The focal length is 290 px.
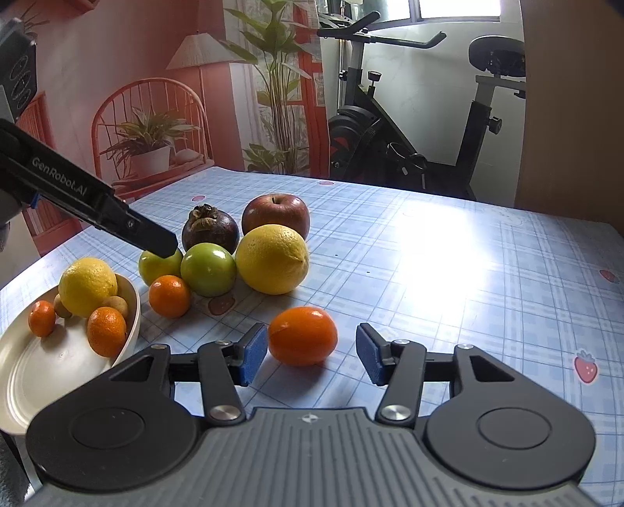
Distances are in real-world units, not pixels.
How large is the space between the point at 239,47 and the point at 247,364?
42.52 inches

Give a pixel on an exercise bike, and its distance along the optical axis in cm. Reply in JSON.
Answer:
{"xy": [385, 126], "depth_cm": 102.0}

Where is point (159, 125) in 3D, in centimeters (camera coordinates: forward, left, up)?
(79.8, 48.9, 43.6)

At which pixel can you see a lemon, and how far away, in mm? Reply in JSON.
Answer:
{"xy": [87, 286], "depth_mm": 195}

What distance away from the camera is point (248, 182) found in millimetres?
528

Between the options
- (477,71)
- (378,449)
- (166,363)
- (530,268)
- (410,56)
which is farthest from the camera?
(410,56)

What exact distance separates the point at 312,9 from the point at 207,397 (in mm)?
1287

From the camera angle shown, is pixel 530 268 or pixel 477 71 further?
pixel 477 71

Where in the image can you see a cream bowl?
(23,371)

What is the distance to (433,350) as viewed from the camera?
0.173 meters

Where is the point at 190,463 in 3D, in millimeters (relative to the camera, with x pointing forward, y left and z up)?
(40, 21, -37)

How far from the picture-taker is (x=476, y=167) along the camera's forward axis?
101.9cm

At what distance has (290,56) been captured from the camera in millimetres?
920

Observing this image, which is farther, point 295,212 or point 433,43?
point 433,43

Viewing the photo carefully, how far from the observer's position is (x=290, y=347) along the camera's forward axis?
6.46 inches

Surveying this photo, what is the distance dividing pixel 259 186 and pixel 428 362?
459 millimetres

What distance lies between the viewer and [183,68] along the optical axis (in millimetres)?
748

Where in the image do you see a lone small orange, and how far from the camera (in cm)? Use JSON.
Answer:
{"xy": [303, 335], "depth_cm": 16.3}

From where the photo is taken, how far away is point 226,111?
90.4cm

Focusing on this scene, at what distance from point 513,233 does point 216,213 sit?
334mm

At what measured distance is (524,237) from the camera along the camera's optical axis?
27.6 centimetres
